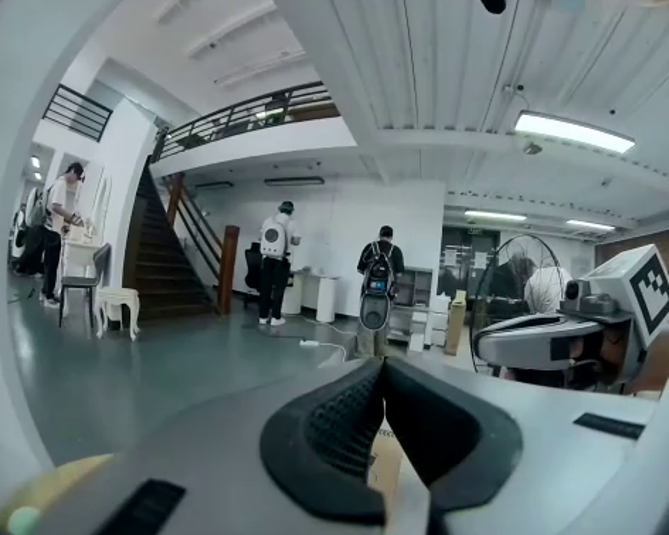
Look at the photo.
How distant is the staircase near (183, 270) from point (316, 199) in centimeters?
263 cm.

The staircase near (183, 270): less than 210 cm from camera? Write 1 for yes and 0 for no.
0

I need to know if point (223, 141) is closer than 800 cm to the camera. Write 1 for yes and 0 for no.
1

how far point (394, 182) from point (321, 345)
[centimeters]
294 cm.

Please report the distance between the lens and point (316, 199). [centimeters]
406 cm.

